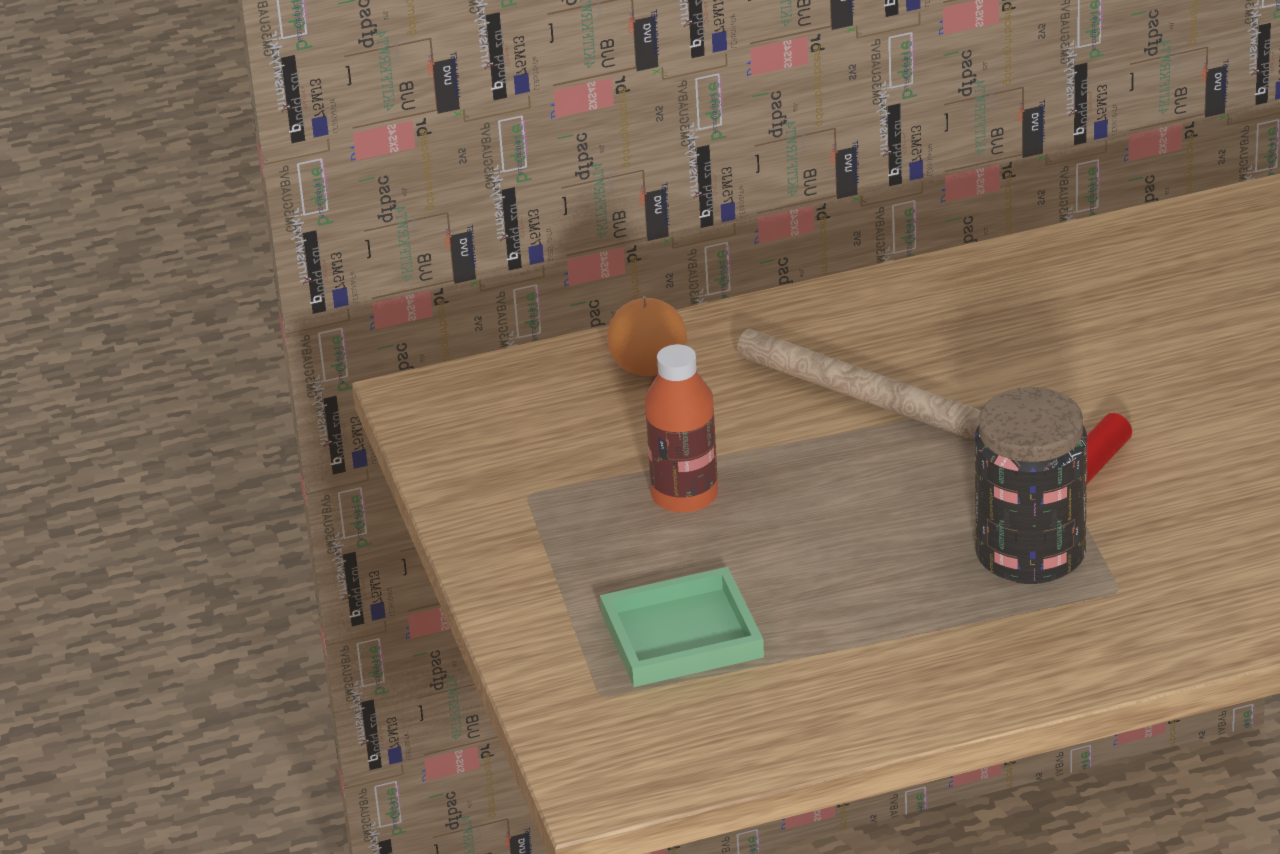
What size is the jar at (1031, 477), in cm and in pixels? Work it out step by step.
Actual size ≈ 15.1 cm
Endpoints: (1031, 387), (1031, 583)
Size in the image = 583 − 387 = 196 px
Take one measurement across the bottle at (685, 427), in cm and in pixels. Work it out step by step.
Actual size ≈ 5.2 cm
Endpoints: (647, 430), (714, 426)
Size in the image = √((714 − 647)² + (430 − 426)²) = 67 px
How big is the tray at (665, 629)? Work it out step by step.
Actual size ≈ 10.6 cm
Endpoints: (614, 641), (748, 611)
Size in the image = √((748 − 614)² + (641 − 611)²) = 137 px
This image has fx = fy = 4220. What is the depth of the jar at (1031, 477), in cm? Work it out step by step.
Distance from the camera = focal length × actual size / size in the image = 4220 × 15.1 / 196 = 325.1 cm
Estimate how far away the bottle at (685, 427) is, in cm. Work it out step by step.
Distance from the camera = focal length × actual size / size in the image = 4220 × 5.2 / 67 = 327.5 cm
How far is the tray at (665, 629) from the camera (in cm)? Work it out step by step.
Distance from the camera = focal length × actual size / size in the image = 4220 × 10.6 / 137 = 326.5 cm
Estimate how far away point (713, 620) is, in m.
3.22
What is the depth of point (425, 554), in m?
3.32
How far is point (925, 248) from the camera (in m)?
3.92
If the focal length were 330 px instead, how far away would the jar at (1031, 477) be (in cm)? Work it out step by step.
Distance from the camera = focal length × actual size / size in the image = 330 × 15.1 / 196 = 25.4 cm
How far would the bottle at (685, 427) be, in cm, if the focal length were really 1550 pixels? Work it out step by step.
Distance from the camera = focal length × actual size / size in the image = 1550 × 5.2 / 67 = 120.3 cm
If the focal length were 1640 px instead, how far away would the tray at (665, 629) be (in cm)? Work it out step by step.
Distance from the camera = focal length × actual size / size in the image = 1640 × 10.6 / 137 = 126.9 cm
